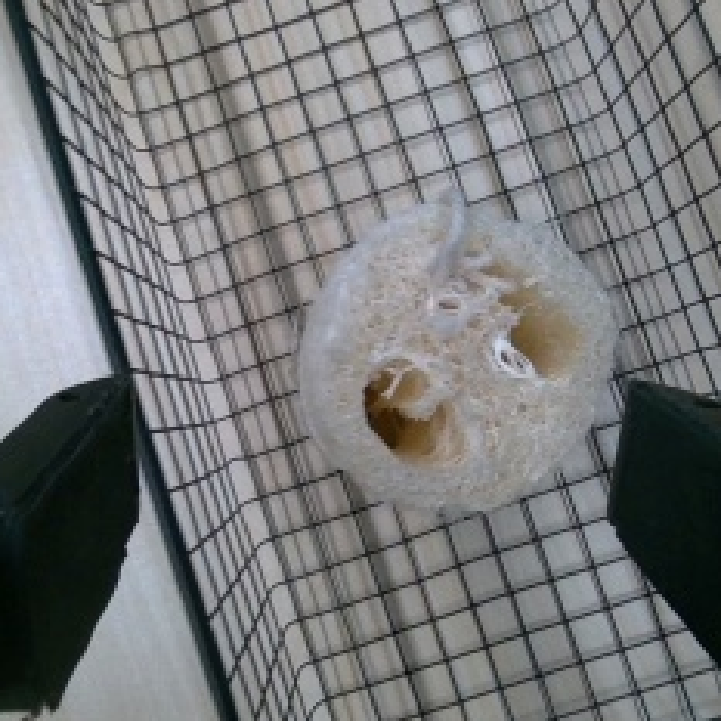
Q: How far should the jaws open to grab the loofah sponge?
A: About 6.0 centimeters across.
Q: depth from camera for the loofah sponge
A: It's roughly 12.9 centimeters from the lens.
